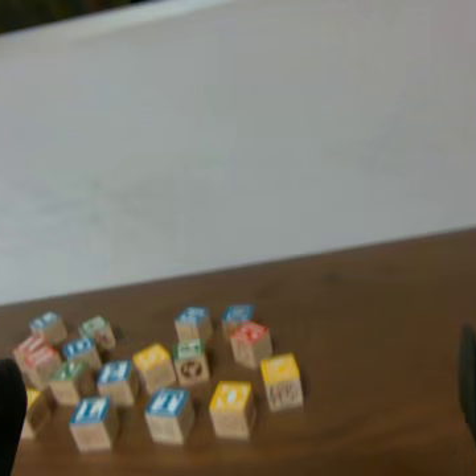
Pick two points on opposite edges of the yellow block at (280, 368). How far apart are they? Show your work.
Actual span ≈ 3.1 cm
Endpoints: (262, 372), (297, 365)
Apparent span = √((297 − 262)² + (372 − 365)²) = 36 px
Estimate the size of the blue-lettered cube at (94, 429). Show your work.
Actual span ≈ 4.2 cm
Endpoints: (92, 398), (96, 450)
Apparent span = √((96 − 92)² + (450 − 398)²) = 52 px
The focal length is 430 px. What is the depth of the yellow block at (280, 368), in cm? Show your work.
Depth = focal length × actual span / apparent span = 430 × 3.1 / 36 = 37.0 cm
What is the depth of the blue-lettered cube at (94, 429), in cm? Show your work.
Depth = focal length × actual span / apparent span = 430 × 4.2 / 52 = 34.7 cm
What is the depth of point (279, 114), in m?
0.57
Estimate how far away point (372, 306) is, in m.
0.49
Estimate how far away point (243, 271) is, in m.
0.63
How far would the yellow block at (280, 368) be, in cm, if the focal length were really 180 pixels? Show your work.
Depth = focal length × actual span / apparent span = 180 × 3.1 / 36 = 15.5 cm
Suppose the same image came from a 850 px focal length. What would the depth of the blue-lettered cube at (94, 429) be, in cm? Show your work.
Depth = focal length × actual span / apparent span = 850 × 4.2 / 52 = 68.7 cm
